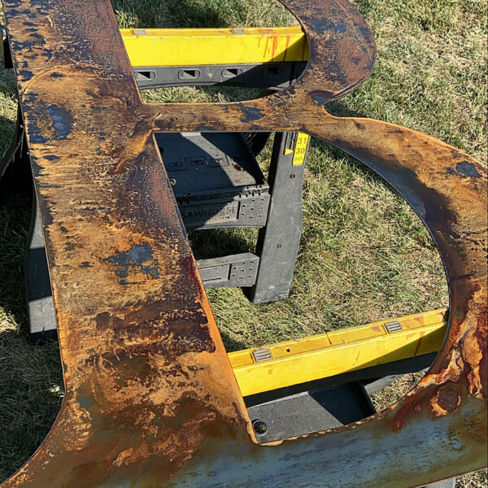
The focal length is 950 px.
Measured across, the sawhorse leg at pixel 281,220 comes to 0.3 feet.
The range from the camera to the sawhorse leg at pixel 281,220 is 7.6 feet.
